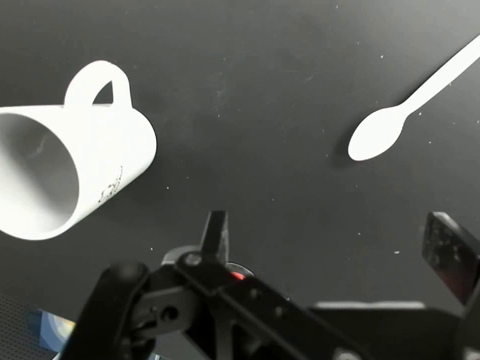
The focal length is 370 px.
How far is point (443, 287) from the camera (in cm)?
34.2
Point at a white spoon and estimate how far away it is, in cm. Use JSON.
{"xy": [378, 130], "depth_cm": 30.8}
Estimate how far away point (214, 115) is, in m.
0.327
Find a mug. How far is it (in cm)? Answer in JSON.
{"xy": [51, 156], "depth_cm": 29.8}
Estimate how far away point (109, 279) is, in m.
0.105
